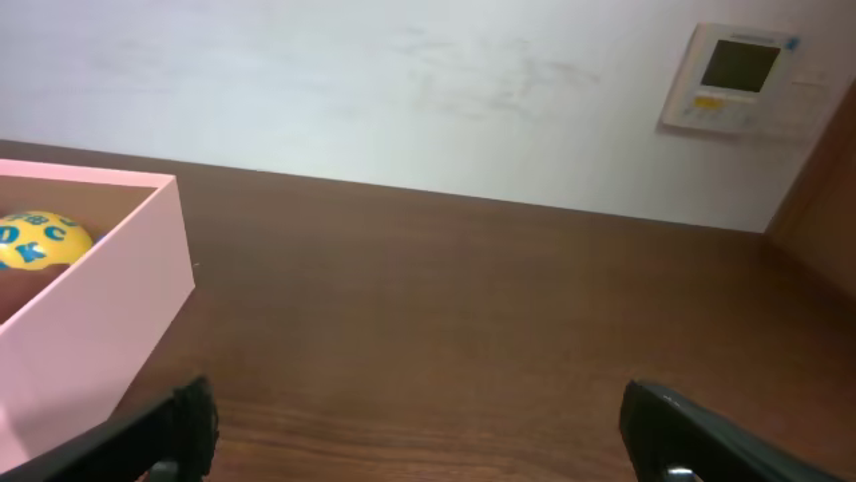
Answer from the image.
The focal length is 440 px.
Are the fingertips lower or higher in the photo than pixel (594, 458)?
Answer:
higher
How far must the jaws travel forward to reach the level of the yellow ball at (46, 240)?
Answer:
about 18.9 centimeters
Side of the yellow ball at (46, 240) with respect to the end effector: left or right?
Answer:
left
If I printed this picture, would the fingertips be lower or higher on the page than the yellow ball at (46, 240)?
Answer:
lower
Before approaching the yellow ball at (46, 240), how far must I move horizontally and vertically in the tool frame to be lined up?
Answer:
left by 25.5 centimeters / down by 4.9 centimeters
